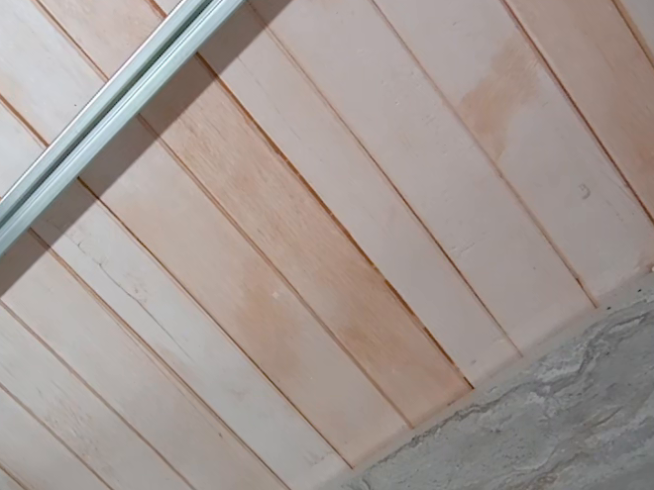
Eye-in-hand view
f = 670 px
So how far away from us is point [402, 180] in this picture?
Roughly 56.0 cm
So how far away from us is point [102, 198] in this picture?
Roughly 54.9 cm
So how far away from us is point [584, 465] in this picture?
Roughly 49.1 cm
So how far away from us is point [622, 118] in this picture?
Roughly 54.8 cm
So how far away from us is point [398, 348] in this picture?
Roughly 61.4 cm
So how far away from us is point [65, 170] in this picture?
Roughly 51.0 cm
